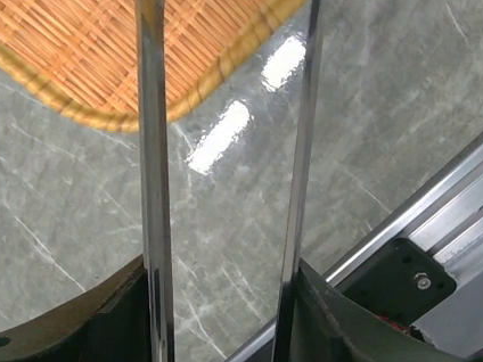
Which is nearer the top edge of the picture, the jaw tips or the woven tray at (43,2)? The woven tray at (43,2).
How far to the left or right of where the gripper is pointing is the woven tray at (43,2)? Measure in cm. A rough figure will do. 9 cm left.
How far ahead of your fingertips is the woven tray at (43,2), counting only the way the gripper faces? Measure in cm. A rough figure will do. 14 cm.
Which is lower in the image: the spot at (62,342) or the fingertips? The spot at (62,342).
